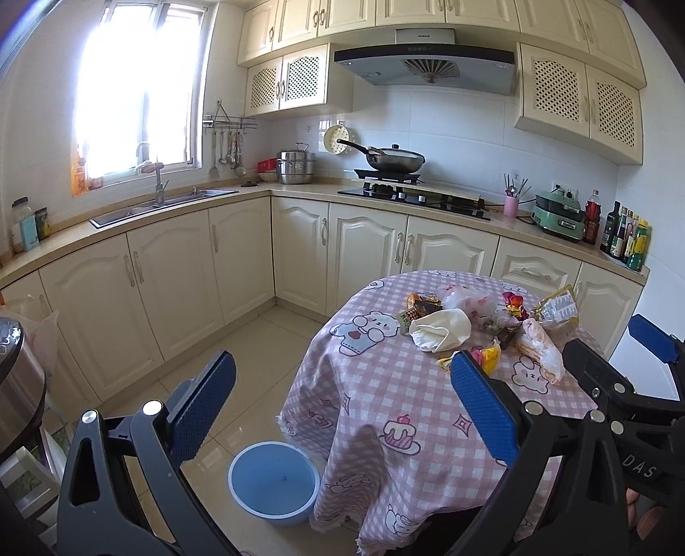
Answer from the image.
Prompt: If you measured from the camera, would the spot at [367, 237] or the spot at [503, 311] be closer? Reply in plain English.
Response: The spot at [503, 311] sits closer.

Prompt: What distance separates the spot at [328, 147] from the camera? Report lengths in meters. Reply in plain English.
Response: Estimated at 1.757 meters.

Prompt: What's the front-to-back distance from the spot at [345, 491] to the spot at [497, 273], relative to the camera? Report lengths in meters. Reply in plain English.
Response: It's 0.626 meters farther away.

